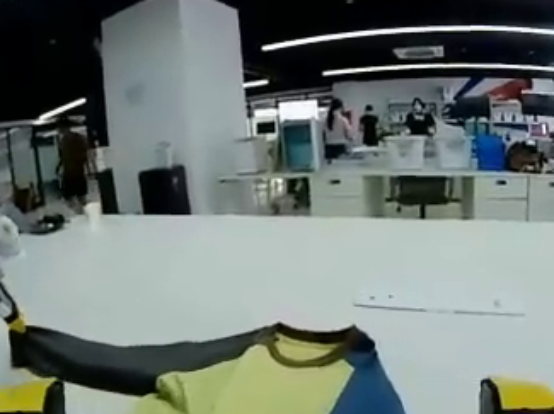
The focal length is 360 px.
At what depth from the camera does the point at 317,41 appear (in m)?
5.264

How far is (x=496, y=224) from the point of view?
0.979 metres

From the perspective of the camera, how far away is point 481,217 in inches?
84.80

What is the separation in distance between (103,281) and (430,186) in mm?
3083

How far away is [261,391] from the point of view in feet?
1.266

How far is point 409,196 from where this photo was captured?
129.61 inches

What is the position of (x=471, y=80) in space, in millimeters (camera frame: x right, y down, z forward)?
(3828, -2545, 6099)

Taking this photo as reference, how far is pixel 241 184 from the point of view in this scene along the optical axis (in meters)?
3.510

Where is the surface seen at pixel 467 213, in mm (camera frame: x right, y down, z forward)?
(1437, 34, 2453)

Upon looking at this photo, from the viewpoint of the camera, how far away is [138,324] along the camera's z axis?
0.585 m

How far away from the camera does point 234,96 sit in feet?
11.734

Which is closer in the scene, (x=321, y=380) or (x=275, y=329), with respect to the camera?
(x=321, y=380)

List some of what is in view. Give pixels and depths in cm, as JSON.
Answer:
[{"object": "thin paper strip", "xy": [437, 305], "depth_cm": 55.8}, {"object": "white pillar", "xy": [174, 101], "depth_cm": 295.2}]

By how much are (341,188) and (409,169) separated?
506mm

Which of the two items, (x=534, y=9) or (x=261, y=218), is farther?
(x=534, y=9)

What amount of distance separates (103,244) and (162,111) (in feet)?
7.013

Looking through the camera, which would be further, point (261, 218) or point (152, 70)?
point (152, 70)

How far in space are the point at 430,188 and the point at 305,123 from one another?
4.794 feet
